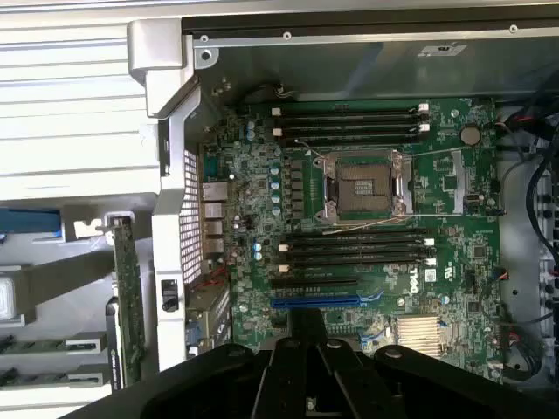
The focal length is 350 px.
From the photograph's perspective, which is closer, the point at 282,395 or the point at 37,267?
the point at 282,395

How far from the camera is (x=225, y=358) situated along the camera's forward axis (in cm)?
9.8

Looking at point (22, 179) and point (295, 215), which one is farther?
point (22, 179)

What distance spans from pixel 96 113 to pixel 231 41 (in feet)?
0.813

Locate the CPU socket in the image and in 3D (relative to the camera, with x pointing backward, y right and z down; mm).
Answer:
[362, 188], at (-356, 87, -26)

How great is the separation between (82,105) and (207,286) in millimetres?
254

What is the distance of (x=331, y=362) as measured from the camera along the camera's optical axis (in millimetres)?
95

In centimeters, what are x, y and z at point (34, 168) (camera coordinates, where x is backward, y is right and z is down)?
(-38.4, -27.6, -5.1)

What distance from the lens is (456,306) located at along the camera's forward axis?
0.360 meters

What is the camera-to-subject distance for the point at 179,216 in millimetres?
209

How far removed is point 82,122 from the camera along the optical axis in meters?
0.383

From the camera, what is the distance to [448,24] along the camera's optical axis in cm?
22.0

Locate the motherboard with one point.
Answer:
(253,201)

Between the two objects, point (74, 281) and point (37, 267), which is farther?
point (74, 281)

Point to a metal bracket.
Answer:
[112, 336]

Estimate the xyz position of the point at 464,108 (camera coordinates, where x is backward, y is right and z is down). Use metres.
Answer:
(-0.354, 0.192, -0.109)

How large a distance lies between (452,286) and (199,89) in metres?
0.314

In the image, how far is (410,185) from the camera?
0.352m

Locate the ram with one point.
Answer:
(48, 343)

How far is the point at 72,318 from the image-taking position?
37.2 cm

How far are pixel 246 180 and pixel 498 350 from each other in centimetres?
32.1
